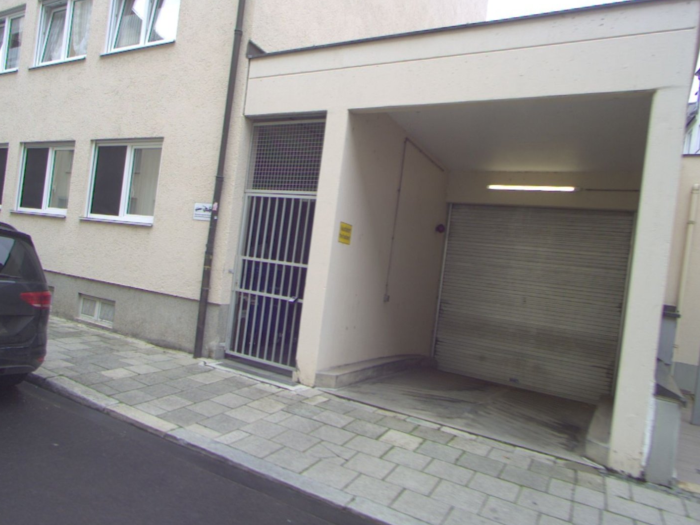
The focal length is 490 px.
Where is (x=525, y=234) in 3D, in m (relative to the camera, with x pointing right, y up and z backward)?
(3.26, 0.50, -9.52)

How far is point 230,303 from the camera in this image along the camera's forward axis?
22.2 feet

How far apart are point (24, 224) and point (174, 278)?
166 inches

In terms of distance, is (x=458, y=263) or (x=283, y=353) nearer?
(x=283, y=353)

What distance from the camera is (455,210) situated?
10.1m

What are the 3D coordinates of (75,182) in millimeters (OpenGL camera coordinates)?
(-4857, 1365, -8261)

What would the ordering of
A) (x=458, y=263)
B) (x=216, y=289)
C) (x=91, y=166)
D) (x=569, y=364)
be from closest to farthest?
(x=216, y=289), (x=91, y=166), (x=569, y=364), (x=458, y=263)

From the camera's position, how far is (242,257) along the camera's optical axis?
6767 millimetres

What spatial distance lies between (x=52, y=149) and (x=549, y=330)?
979 cm

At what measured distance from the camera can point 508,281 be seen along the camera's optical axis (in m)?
9.59

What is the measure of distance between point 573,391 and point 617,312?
4.90 ft

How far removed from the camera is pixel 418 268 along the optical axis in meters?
8.87

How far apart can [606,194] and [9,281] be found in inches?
348

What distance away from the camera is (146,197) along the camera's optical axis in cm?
819

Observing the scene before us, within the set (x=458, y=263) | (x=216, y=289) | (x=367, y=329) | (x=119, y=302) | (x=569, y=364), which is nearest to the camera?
(x=216, y=289)

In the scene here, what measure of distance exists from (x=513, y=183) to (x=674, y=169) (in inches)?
196

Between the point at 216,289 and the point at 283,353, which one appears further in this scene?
the point at 283,353

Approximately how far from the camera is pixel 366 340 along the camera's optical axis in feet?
23.3

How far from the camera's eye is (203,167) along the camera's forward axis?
273 inches

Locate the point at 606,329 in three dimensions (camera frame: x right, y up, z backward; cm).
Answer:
(438, -112, -882)

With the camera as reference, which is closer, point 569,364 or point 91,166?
point 91,166

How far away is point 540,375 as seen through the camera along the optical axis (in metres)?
9.22

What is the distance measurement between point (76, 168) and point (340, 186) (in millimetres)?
5287
